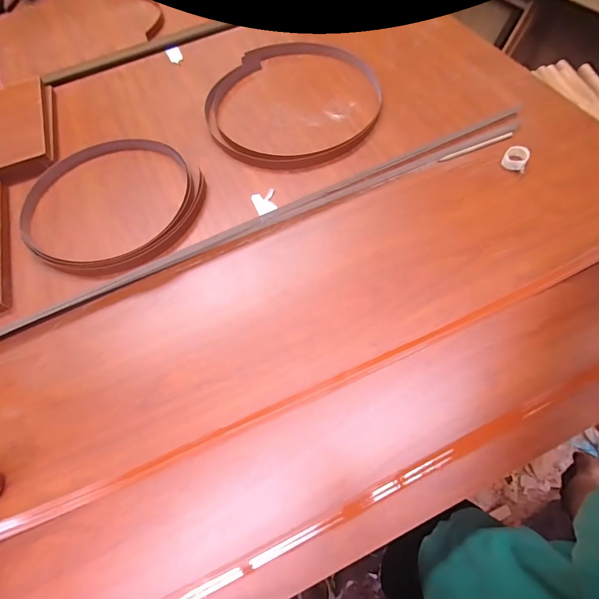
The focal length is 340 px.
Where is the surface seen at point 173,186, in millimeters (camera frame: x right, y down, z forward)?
(-237, -212, 636)

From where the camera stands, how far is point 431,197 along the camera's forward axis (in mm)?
626

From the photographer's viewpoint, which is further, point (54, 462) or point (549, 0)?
point (549, 0)

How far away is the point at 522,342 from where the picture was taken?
49.6 cm

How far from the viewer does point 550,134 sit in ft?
2.276

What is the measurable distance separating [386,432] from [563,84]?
1.555 meters

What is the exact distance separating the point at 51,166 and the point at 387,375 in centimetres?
74.0

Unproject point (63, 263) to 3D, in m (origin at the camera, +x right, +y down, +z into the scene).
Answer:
(-0.401, -0.062, 0.574)

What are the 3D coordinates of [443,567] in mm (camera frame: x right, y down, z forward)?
(188, 350, 441)

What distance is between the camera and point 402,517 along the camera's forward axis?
1.373 feet

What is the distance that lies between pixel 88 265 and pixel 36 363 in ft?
0.572

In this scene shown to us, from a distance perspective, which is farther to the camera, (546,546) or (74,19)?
(74,19)

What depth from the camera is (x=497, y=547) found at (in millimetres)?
404

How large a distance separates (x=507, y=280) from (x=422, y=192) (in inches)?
8.53

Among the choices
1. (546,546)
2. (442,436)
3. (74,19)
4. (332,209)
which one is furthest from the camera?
(74,19)

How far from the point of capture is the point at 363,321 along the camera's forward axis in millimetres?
530

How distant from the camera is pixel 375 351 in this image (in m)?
0.507

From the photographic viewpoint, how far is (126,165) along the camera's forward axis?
2.207 feet

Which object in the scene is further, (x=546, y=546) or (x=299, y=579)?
(x=299, y=579)

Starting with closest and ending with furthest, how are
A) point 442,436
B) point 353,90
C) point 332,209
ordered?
point 442,436 < point 332,209 < point 353,90

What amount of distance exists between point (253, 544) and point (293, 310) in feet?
1.043

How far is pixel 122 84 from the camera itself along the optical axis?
2.650 ft

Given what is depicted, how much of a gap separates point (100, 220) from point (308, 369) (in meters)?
0.466
